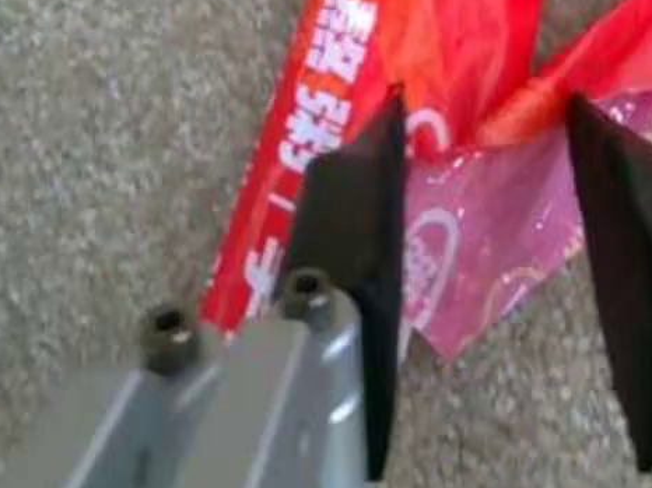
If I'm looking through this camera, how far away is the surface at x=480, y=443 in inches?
5.8 inches.

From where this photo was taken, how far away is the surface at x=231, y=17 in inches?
6.5 inches.

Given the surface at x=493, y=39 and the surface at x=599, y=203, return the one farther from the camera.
The surface at x=493, y=39.

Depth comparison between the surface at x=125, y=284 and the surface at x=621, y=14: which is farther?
The surface at x=125, y=284.

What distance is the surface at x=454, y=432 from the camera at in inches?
5.8 inches.

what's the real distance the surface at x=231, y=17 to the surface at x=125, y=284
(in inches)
2.1 inches.

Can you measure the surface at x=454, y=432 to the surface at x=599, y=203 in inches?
2.3 inches.

